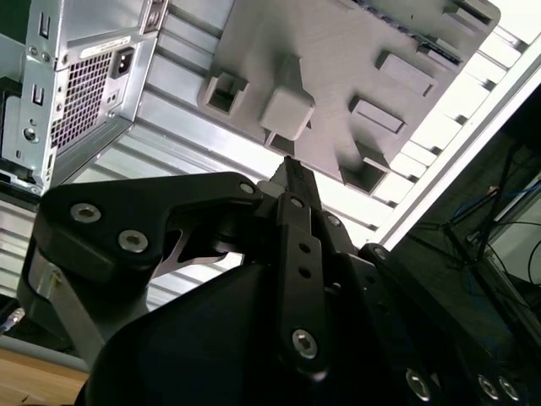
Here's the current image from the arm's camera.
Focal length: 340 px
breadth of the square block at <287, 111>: 3 cm
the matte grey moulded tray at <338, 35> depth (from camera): 31 cm
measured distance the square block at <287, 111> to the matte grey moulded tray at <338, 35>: 15 cm
